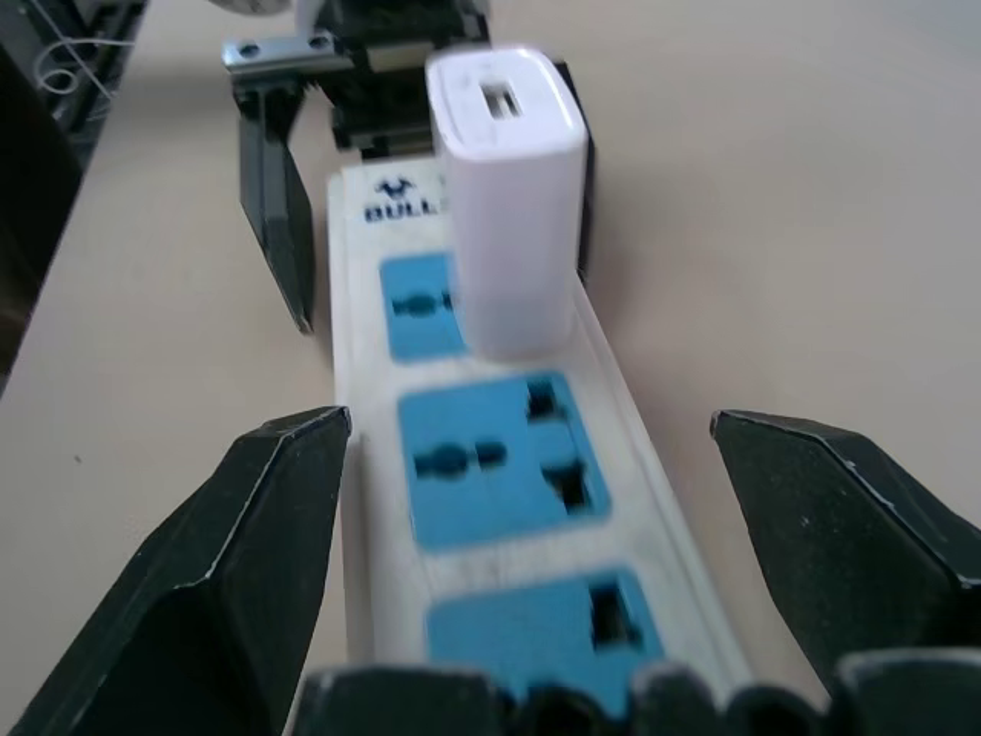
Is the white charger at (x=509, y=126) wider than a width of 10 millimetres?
Yes
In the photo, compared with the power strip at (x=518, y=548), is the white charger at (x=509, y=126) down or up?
Up
